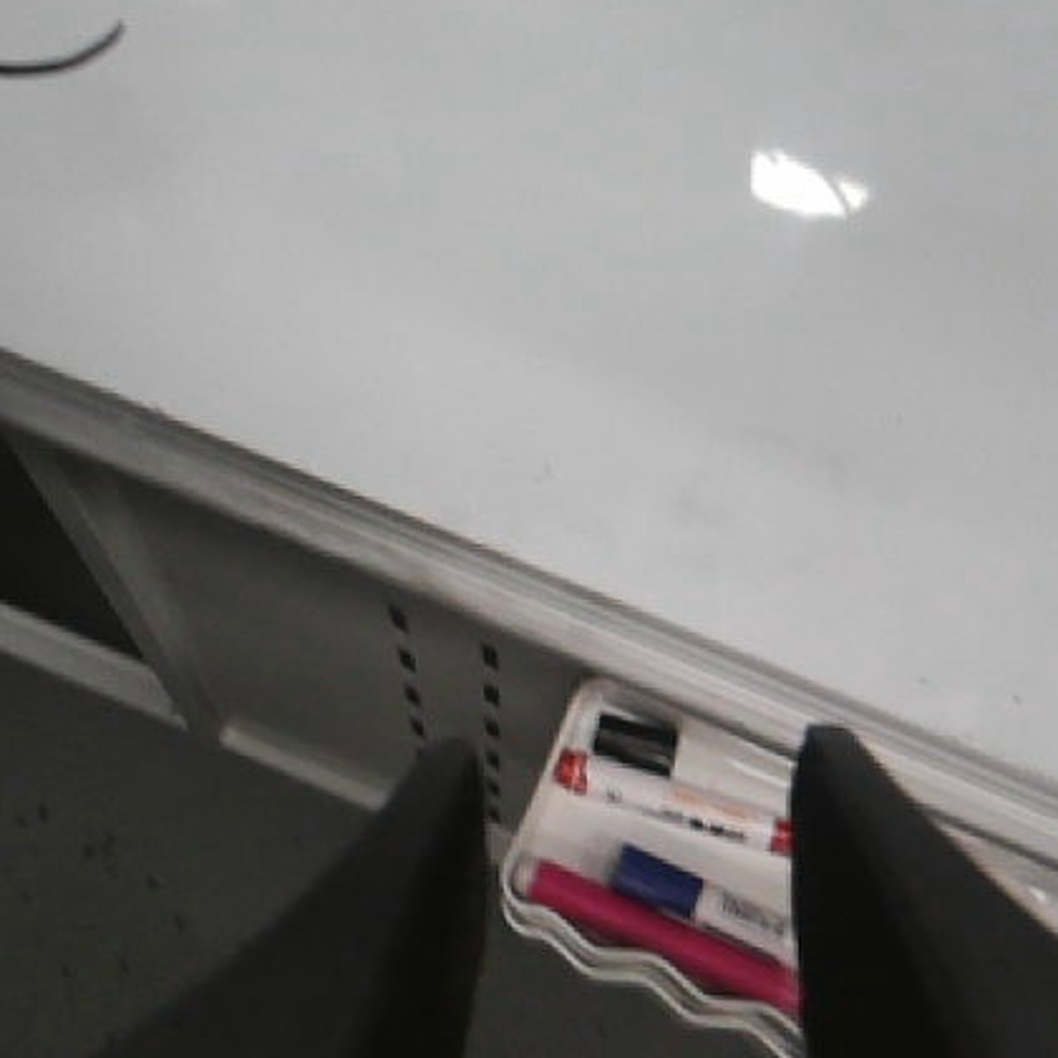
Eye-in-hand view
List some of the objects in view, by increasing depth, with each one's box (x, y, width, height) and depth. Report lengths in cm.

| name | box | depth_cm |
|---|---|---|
| red marker | [514, 862, 287, 153] | 42.9 |
| blue marker | [610, 844, 186, 121] | 44.3 |
| red marker | [554, 751, 237, 105] | 45.6 |

